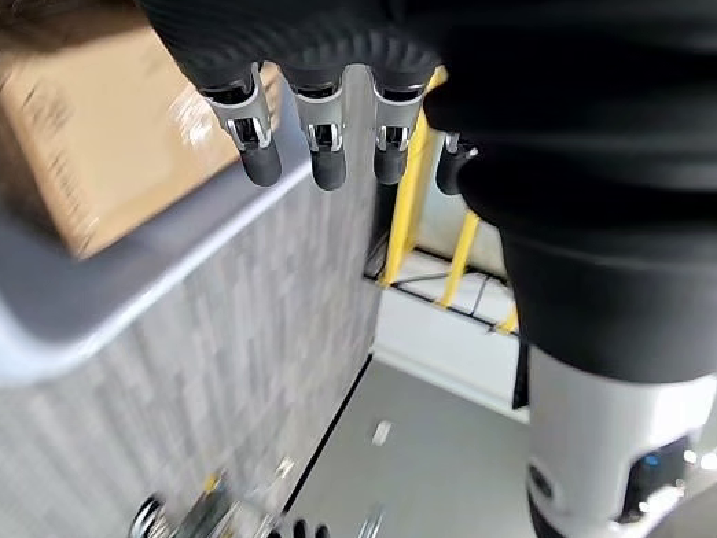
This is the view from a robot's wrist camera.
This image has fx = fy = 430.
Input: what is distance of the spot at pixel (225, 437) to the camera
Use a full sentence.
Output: The z-distance from the camera to the spot at pixel (225, 437) is 143.6 centimeters.
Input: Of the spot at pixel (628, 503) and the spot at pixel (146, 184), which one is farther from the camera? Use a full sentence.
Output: Between the spot at pixel (146, 184) and the spot at pixel (628, 503), the one lying at greater depth is the spot at pixel (146, 184).
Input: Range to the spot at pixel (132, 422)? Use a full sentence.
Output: Relative to the camera, the spot at pixel (132, 422) sits at a depth of 100.8 centimeters.
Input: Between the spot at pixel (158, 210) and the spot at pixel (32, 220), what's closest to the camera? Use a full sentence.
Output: Of the two, the spot at pixel (158, 210) and the spot at pixel (32, 220), the one nearest the camera is the spot at pixel (32, 220).
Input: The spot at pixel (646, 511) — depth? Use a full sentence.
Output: The spot at pixel (646, 511) lies at roughly 7.3 centimeters from the camera.
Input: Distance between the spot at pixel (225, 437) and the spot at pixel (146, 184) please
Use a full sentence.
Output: The actual distance between the spot at pixel (225, 437) and the spot at pixel (146, 184) is close to 128.8 centimeters.
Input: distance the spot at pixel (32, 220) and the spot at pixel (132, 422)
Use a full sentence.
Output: The spot at pixel (32, 220) and the spot at pixel (132, 422) sit about 86.2 centimeters from each other.
